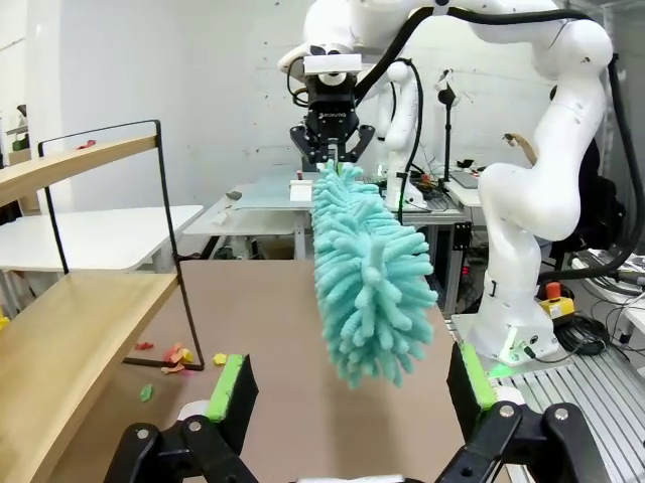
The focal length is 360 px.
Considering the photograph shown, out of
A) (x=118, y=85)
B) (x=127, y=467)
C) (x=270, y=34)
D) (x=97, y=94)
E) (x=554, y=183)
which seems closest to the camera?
(x=127, y=467)

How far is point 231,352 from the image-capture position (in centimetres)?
54.5

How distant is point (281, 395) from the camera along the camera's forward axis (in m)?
0.459

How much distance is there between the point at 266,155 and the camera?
10.494 ft

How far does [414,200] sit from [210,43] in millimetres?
2476

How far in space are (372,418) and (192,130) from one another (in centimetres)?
327.0

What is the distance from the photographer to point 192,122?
3.035 meters

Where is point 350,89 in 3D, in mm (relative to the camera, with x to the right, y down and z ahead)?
(29, -245, 480)

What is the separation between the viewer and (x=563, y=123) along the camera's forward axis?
0.509 meters

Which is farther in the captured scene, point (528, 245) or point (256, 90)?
point (256, 90)

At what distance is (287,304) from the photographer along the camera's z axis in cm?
67.8

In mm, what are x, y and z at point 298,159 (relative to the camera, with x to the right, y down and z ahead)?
(-283, -920, 3219)

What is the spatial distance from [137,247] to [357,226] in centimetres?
94.7

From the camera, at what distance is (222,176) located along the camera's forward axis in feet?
10.678

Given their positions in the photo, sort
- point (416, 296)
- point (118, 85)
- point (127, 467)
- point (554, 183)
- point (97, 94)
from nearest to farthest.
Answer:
point (127, 467)
point (416, 296)
point (554, 183)
point (97, 94)
point (118, 85)

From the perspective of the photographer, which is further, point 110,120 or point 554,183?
point 110,120

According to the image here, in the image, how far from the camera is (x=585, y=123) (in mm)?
497

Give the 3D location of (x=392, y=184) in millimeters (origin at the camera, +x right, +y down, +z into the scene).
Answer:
(308, -372, 1740)

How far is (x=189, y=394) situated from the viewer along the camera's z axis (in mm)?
457

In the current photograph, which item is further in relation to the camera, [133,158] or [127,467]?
[133,158]

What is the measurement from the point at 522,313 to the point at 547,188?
0.261m

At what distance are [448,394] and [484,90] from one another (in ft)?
10.653

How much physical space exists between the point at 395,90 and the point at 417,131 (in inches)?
8.76
